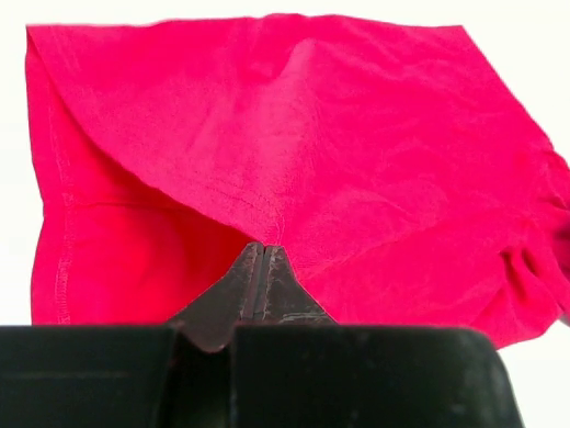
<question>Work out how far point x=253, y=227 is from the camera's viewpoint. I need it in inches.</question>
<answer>Approximately 12.8 inches.</answer>
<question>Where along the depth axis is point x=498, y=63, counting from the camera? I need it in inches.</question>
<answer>Approximately 20.3 inches.</answer>
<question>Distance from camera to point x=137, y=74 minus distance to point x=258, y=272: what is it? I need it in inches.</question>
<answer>Approximately 8.6 inches.</answer>
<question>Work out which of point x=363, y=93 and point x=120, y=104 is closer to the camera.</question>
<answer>Point x=120, y=104.</answer>
